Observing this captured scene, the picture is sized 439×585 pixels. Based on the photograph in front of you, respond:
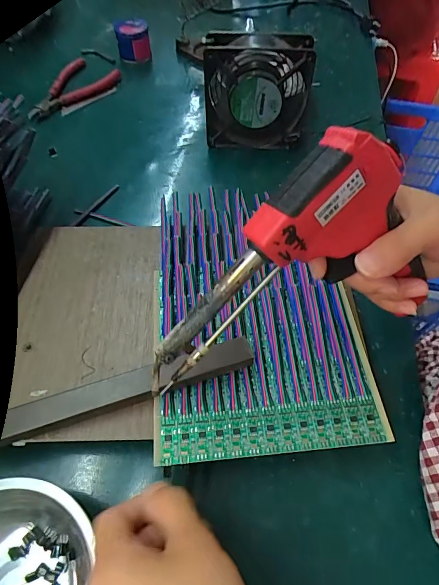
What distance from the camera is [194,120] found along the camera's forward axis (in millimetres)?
516

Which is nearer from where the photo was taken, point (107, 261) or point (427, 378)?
point (107, 261)

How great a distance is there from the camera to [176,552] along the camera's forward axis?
18.0 centimetres

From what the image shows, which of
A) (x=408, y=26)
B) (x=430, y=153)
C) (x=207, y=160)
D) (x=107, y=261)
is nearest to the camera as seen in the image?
(x=107, y=261)

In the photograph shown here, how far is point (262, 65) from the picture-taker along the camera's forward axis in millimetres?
415

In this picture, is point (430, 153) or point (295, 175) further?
point (430, 153)

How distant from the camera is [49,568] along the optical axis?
24.2 centimetres

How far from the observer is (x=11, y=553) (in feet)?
0.814

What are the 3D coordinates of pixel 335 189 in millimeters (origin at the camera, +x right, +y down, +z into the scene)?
(61, -55, 195)

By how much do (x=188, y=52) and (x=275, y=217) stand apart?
538 millimetres

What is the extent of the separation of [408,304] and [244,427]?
143mm

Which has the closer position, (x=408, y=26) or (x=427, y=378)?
(x=427, y=378)

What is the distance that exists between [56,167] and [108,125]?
0.089 meters

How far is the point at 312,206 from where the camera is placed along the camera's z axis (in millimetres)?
195

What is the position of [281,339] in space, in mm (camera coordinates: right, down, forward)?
(50, 38, 298)

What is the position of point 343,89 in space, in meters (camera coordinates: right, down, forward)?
(0.187, -0.307, 0.559)

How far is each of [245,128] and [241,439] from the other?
1.205 feet

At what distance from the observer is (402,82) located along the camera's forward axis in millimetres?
1175

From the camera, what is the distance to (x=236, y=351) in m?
0.272

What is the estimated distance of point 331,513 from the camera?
0.262 m

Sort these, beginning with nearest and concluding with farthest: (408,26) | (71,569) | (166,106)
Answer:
(71,569), (166,106), (408,26)

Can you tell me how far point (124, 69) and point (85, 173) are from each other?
22.9 centimetres

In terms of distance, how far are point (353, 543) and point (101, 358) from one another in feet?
0.734
